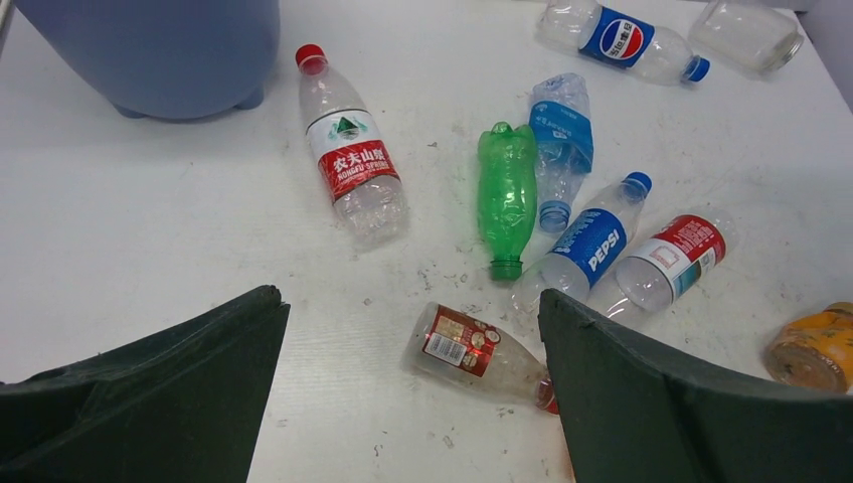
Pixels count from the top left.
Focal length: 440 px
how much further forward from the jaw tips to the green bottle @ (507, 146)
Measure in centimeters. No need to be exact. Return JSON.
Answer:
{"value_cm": 27}
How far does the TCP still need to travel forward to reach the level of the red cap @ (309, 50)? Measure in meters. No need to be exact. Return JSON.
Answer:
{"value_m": 0.37}
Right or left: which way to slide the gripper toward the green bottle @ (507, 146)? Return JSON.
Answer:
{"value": "right"}
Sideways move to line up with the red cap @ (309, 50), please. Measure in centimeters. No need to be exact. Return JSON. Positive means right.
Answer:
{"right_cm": -12}
